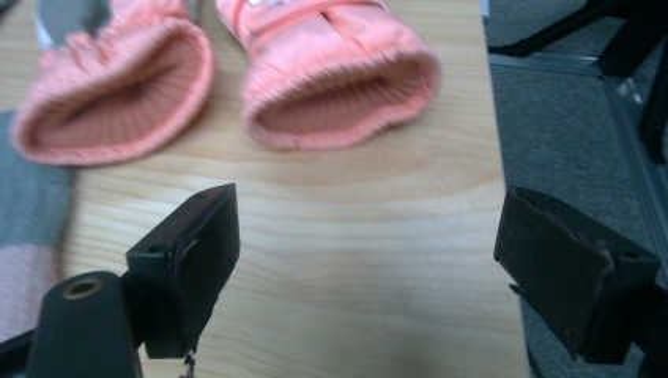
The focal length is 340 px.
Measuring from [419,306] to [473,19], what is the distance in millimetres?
212

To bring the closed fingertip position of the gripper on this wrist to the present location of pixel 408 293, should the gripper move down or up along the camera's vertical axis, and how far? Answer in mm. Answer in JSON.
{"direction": "down", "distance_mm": 37}

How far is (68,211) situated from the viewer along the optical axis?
0.558 feet

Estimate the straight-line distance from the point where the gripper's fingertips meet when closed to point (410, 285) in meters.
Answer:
0.055

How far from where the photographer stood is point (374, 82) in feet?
0.559

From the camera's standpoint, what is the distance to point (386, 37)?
5.65 inches

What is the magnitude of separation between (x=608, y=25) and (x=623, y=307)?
1.556 meters

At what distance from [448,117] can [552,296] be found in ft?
0.460

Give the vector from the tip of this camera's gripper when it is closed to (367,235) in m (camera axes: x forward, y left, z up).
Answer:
(0.049, -0.008, -0.013)

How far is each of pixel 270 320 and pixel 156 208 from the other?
0.082 m

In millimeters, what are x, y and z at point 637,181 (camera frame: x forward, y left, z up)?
(872, -783, 20)

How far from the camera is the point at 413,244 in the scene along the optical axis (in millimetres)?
159

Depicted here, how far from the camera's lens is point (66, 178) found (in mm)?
177

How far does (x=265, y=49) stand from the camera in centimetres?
15.4

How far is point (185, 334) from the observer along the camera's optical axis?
69mm

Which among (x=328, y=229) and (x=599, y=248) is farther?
(x=328, y=229)

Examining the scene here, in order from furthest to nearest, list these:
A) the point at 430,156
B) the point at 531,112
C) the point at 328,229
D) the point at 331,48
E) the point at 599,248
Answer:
the point at 531,112
the point at 430,156
the point at 328,229
the point at 331,48
the point at 599,248

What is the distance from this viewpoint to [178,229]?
0.239ft

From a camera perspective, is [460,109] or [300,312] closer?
[300,312]

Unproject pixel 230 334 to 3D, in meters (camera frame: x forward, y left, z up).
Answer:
(0.140, 0.042, -0.059)

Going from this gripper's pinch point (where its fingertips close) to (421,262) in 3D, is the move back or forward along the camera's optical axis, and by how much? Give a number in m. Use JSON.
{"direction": "forward", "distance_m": 0.042}

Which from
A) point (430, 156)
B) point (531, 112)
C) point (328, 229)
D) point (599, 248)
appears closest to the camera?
point (599, 248)

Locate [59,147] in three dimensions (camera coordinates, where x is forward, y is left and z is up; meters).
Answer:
(0.169, 0.136, 0.021)

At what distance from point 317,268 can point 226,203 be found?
0.245 ft

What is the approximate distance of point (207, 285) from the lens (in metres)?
0.078

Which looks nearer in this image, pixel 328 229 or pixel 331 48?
pixel 331 48

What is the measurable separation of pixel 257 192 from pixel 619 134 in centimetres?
116.1
